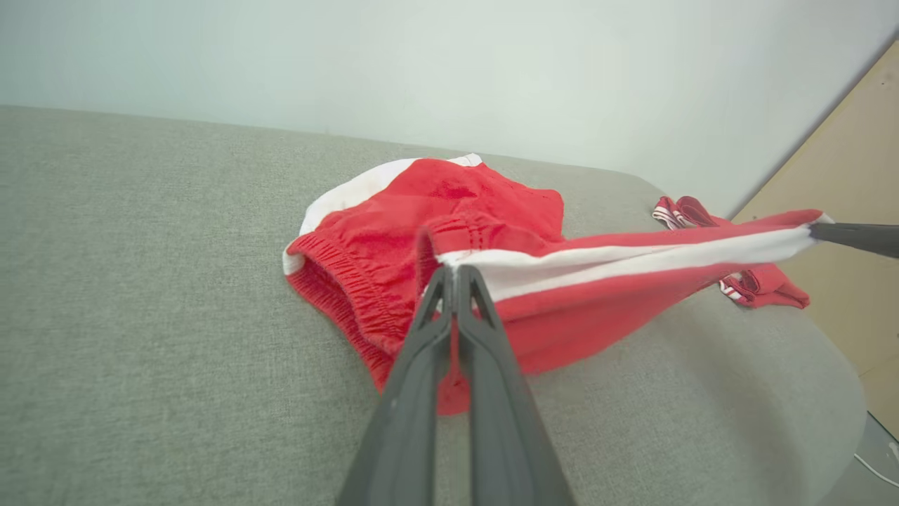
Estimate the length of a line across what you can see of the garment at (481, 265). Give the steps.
Actual size ≈ 35.9 cm
Endpoints: (291, 285), (808, 232)
Size in the image = √((808 - 291)² + (285 - 232)²) = 520 px
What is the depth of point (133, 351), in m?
0.159
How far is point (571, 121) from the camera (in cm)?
70.5
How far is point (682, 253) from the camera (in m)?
0.180
